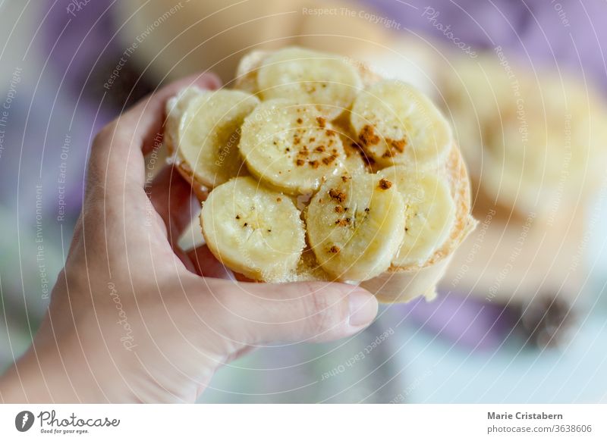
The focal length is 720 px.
Is the bread @ 336,177 small enough across to fit a 3 cm opening? Write 1 for yes and 0 for no.
0
Is the banana slice @ 290,146 small enough across to fit a 7.2 cm opening? Write 1 for yes and 0 for no.
1
Longest visible extent of the bread @ 336,177? Reply in plain English.
It comes to about 9.5 cm.
So how far away from us is the bread @ 336,177 in this picture? Reply in plain English.
Approximately 21.1 cm.
